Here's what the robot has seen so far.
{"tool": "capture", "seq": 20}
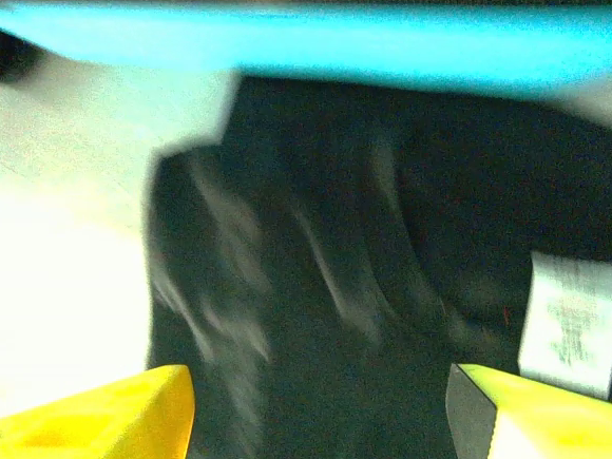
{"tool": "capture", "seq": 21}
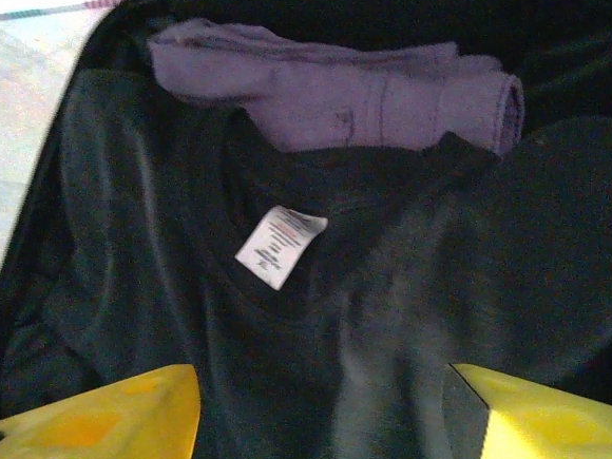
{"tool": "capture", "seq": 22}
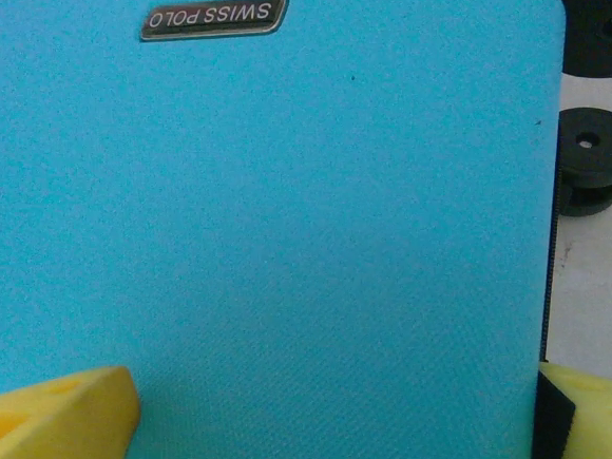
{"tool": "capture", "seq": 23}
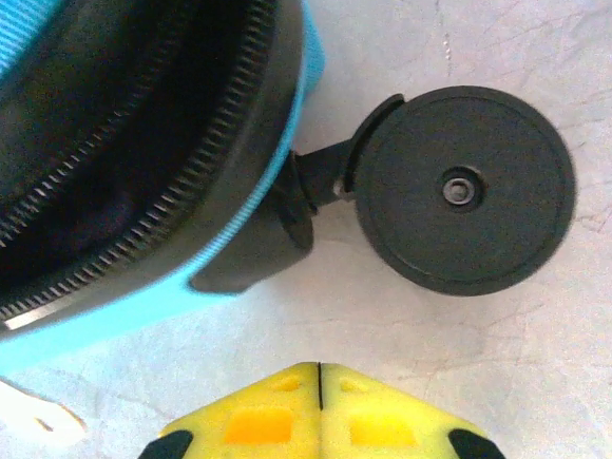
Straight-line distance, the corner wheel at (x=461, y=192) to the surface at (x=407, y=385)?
74 millimetres
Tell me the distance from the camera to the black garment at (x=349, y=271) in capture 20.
Approximately 188 millimetres.
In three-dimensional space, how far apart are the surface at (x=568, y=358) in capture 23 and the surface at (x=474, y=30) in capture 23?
I'd say 126 millimetres.
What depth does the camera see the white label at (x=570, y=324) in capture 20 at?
Its depth is about 172 millimetres.
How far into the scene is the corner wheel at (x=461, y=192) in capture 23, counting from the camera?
Close to 109 millimetres.
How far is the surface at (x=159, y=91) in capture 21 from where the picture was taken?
It's 265 millimetres away.
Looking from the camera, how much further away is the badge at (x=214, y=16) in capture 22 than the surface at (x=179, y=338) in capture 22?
Approximately 29 millimetres.
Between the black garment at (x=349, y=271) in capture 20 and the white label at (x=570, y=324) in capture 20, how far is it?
96 millimetres
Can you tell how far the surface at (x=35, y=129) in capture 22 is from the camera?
Its depth is about 125 millimetres.
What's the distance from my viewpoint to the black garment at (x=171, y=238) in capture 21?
About 236 millimetres from the camera.
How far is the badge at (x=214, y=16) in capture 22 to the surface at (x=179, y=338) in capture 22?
94 millimetres
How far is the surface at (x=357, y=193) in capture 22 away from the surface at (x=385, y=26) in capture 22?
Roughly 49 millimetres in a straight line.
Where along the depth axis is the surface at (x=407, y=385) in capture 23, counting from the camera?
Around 144 millimetres.
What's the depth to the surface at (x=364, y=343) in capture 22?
The depth is 87 millimetres.
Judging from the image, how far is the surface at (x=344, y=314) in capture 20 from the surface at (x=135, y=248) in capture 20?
My estimate is 142 millimetres.
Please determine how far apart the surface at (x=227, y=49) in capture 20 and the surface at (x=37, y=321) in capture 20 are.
Roughly 228 millimetres in a straight line.
